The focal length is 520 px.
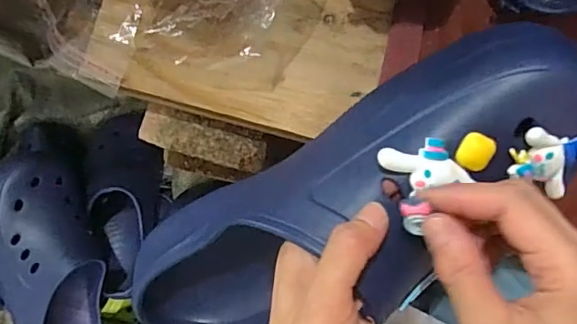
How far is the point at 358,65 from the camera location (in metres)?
0.384

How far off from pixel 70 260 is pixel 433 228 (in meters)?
0.566

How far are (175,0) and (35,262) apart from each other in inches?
17.28

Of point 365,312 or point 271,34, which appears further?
point 271,34

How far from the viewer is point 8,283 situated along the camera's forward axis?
2.206 ft

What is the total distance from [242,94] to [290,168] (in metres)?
0.104

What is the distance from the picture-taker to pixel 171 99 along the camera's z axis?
0.396 m

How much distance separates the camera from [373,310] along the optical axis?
268 mm

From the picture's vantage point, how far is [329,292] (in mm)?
223

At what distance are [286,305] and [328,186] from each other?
0.065 m

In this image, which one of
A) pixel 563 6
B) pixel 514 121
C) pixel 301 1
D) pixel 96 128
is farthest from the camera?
pixel 96 128

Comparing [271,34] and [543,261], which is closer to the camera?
[543,261]

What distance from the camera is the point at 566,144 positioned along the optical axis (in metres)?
0.267

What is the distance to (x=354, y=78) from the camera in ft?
1.257

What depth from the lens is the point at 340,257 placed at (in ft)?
0.755

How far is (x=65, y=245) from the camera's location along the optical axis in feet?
2.234

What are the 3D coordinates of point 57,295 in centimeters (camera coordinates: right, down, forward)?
(-29.1, 16.9, 67.8)

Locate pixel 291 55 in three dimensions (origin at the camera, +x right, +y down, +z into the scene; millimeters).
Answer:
(3, -79, 385)

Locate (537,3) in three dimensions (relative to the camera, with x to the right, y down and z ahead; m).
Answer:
(0.171, -0.109, 0.349)

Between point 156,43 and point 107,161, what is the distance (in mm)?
448

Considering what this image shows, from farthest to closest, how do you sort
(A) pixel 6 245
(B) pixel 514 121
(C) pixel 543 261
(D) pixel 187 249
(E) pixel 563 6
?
(A) pixel 6 245, (E) pixel 563 6, (D) pixel 187 249, (B) pixel 514 121, (C) pixel 543 261

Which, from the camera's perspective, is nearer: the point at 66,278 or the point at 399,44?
the point at 399,44
